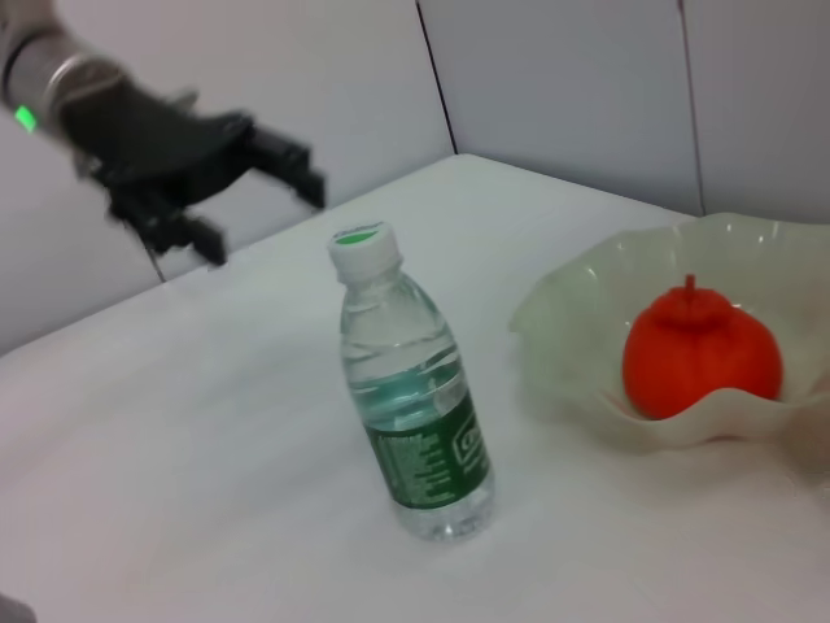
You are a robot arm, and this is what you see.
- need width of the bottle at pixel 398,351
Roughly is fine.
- About 6 cm
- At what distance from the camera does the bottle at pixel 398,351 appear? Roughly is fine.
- About 38 cm
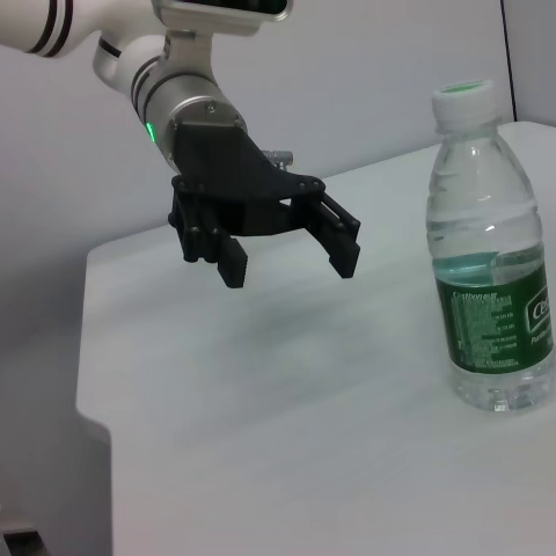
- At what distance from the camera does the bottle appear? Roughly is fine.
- About 35 cm
